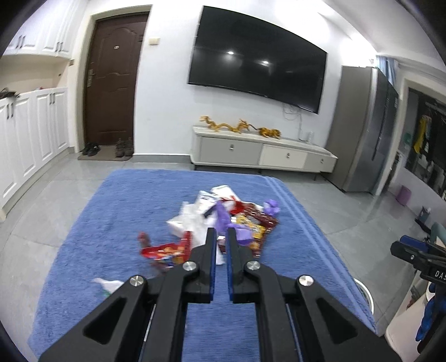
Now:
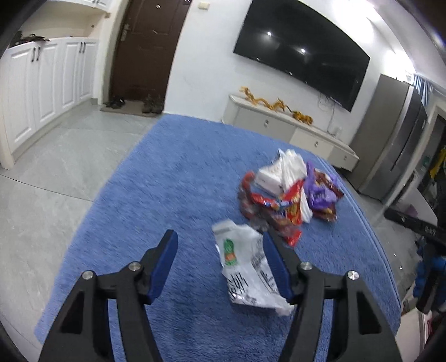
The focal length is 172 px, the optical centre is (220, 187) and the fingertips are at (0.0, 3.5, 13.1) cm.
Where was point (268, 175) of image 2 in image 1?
[176, 225]
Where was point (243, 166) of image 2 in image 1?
[166, 214]
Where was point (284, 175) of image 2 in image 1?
[182, 224]
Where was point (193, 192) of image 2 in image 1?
[116, 248]
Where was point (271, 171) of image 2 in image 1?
[179, 220]
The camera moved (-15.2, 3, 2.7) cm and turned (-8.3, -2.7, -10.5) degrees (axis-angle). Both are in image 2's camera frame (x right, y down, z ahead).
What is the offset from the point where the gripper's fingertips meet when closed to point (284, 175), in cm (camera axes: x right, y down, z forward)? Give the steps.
Match in image 1: (182, 224)
Lens distortion: small
With the camera's turn undone = (182, 224) rotated by (8.3, 2.7, 10.5) degrees = (187, 192)
Parallax in x = 187 − 284 = -97 px
Pixels from centre = 187 − 220 = -33 px
Depth = (focal length × move right − pixels from centre × move ahead) ÷ parallax = (172 × (-15.2) − (-33) × 2.7) ÷ (-97) = (-2614.4 − (-89.1)) ÷ (-97) = -2525.3 ÷ (-97) = 26.0 cm
Right of the camera ≈ 10.1 cm
Down from the camera ≈ -2.0 cm
From the fingertips = (right, down, depth) − fingertips = (10.1, -2.0, 26.0) − (0.0, 3.5, 13.1) = (10.1, -5.5, 12.9) cm
Between the fingers? no
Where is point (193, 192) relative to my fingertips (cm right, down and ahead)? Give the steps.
Match in image 1: (116, 248)
Lens distortion: too large to triangulate
Estimated depth ≈ 24.5 cm
Right of the camera = (x − centre x) × depth ÷ focal length = (193 − 220) × 24.5 ÷ 172 = -3.8 cm
Down from the camera = (y − centre y) × depth ÷ focal length = (192 − 187) × 24.5 ÷ 172 = 0.7 cm
From the fingertips = (right, down, depth) − fingertips = (-3.8, 0.7, 24.5) − (0.0, 3.5, 13.1) = (-3.8, -2.8, 11.4) cm
Between the fingers? no
